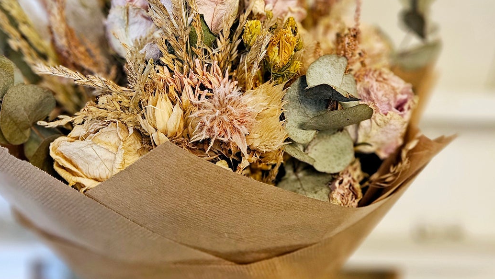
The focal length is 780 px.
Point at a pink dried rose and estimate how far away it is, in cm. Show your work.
Location: (385, 110)
Edges: (382, 158), (384, 67)
Span in pixels = sqrt((384 - 382)**2 + (158 - 67)**2) = 91 px
Actual span ~ 5.0 cm
Depth = focal length * actual span / span in pixels = 780 * 5.0 / 91 = 42.9 cm
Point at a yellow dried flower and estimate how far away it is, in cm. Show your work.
Location: (95, 154)
Edges: (54, 165), (141, 140)
Span in pixels = sqrt((141 - 54)**2 + (165 - 140)**2) = 91 px
Actual span ~ 4.7 cm
Depth = focal length * actual span / span in pixels = 780 * 4.7 / 91 = 40.3 cm
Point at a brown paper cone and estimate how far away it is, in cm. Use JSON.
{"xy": [189, 235], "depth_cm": 41.6}
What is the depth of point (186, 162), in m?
0.381
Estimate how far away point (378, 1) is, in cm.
58.7
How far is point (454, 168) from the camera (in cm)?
61.8
